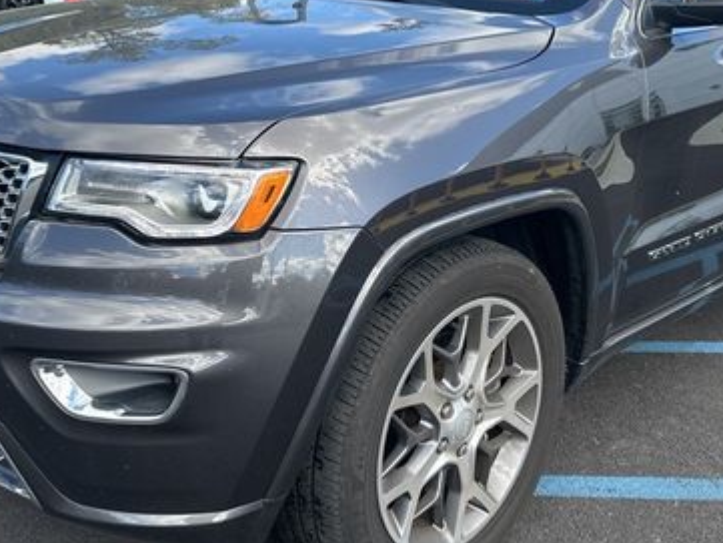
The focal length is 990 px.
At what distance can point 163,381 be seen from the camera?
6.12 feet

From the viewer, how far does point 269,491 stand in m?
2.01

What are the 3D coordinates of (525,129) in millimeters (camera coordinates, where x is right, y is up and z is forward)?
(384, 333, 2310)

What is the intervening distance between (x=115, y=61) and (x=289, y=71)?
398mm

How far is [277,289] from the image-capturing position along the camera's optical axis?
6.13ft

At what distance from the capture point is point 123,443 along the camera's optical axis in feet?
6.20

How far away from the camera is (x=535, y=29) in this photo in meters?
2.53

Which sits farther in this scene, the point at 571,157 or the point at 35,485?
the point at 571,157

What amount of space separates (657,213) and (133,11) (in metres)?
1.62

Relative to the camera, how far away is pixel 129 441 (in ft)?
6.21

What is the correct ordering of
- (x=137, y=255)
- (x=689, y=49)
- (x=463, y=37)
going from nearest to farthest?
(x=137, y=255) < (x=463, y=37) < (x=689, y=49)

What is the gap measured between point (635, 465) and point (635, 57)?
128cm

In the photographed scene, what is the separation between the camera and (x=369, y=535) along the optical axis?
2.19 meters

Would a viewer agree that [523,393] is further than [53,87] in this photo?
Yes

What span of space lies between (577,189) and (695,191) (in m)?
0.74

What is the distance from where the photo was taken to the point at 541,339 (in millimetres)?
2509

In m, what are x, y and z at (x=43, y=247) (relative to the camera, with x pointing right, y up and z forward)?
(-0.60, 0.05, 1.88)

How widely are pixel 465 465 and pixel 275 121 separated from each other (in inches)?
40.1

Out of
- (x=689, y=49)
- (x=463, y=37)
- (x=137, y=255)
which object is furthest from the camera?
(x=689, y=49)

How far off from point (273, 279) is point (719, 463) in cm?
193

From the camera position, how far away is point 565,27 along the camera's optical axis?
2.55 metres

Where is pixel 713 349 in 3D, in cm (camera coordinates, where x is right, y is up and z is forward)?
(144, -32, 407)

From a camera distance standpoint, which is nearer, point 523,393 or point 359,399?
point 359,399
